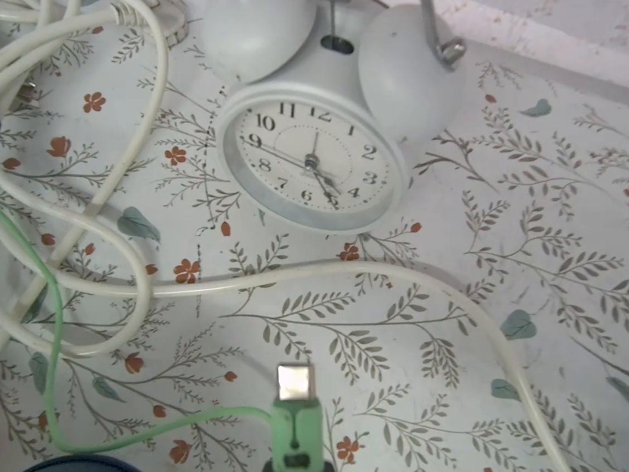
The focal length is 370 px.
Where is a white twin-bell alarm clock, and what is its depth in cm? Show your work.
Location: (338, 68)
Opposite edges: (231, 90), (463, 90)
Size in the image = 463 - 231 = 232 px
Actual size ≈ 9.7 cm
Depth = focal length × actual size / size in the image = 370 × 9.7 / 232 = 15.5 cm
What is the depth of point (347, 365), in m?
0.23
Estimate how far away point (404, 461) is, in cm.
22.0
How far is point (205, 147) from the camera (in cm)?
26.9
